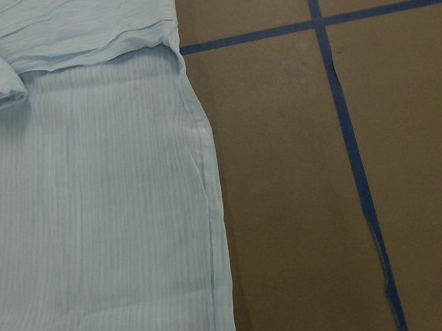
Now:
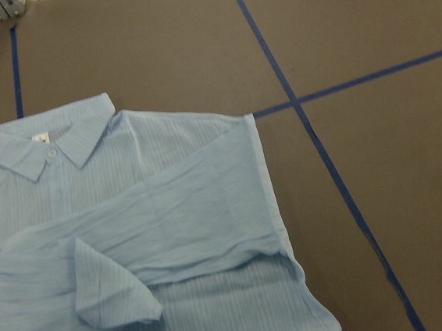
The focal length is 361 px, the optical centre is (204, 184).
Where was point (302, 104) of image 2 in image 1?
[328, 27]
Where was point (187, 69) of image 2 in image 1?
out of view
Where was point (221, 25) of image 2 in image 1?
out of view
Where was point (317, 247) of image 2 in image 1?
[297, 233]
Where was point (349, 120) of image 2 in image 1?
[390, 59]
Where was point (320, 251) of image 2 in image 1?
[300, 239]
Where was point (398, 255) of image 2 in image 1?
[410, 266]
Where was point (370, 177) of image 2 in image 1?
[399, 147]
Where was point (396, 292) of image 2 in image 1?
[392, 316]
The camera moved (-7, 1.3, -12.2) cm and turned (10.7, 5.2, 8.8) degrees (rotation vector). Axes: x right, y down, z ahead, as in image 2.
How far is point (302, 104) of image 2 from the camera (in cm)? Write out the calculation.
In image 1: (328, 27)
Lens distortion: small
Without the rotation = (328, 27) rotated by (-10.7, -5.2, -8.8) degrees = (268, 91)
Shift in x = 268 - 302 = -34 px
Pixels from centre = 268 - 204 = 64 px
Depth = (focal length * move right - pixels from centre * move ahead) / shift = (361 * (-7) - 64 * (-12.2)) / (-34) = (-2527 - (-780.8)) / (-34) = -1746.2 / (-34) = 51.4 cm
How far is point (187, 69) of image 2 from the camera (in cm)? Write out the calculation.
In image 1: out of view, so can't triangulate
Depth ≈ 56.5 cm
